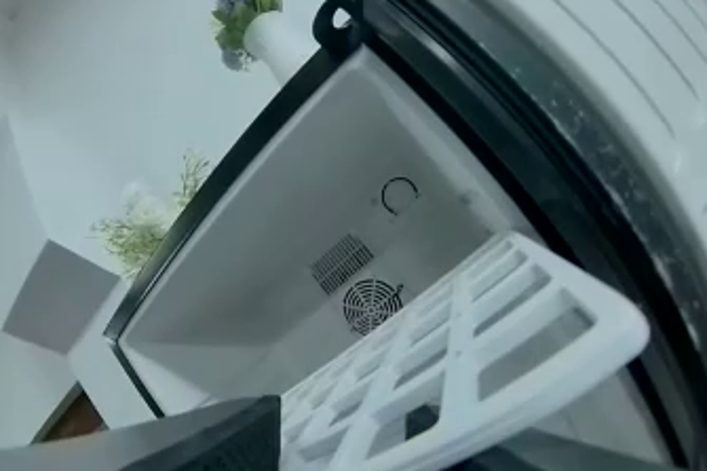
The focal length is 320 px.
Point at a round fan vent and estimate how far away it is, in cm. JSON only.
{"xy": [372, 300], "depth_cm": 39.8}
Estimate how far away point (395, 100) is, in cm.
18.3
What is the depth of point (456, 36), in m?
0.118
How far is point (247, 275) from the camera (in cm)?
37.6
